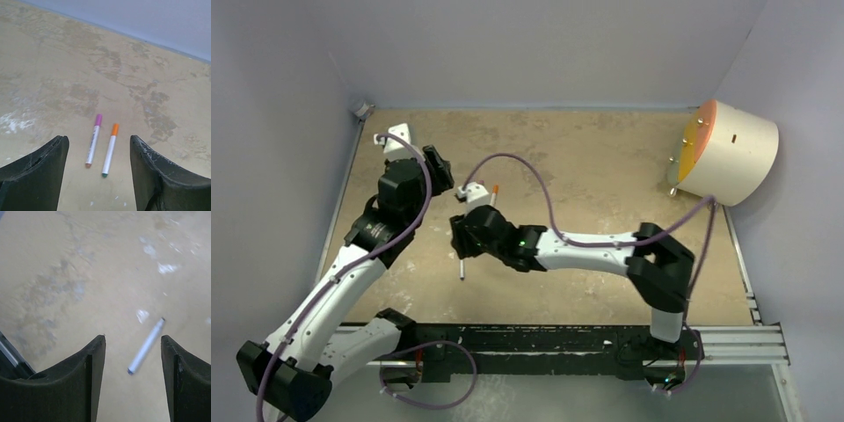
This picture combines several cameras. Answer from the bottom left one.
Question: Report the depth difference of the spot at (x=59, y=350) with respect to the spot at (x=183, y=252). Use centimeters. Digits only.
Answer: 7.5

Question: Which is further off, the spot at (x=79, y=403) or the spot at (x=208, y=306)?
Answer: spot at (x=208, y=306)

Question: Find the distance between the bare pen @ (x=147, y=345) and the camera. Use centimeters. Digits only.
Answer: 25.2

Question: Judging from the image, how far is the spot at (x=79, y=403) from the bare pen @ (x=147, y=345) (centimeters)? Digits only.
Answer: 18.3

Question: What's the depth of the spot at (x=195, y=312) in this frame (centimeters)? Digits only.
Answer: 23.0

Question: Does the spot at (x=139, y=269) appear closer to the camera than the spot at (x=10, y=375) in this picture? (yes/no)
Answer: Yes

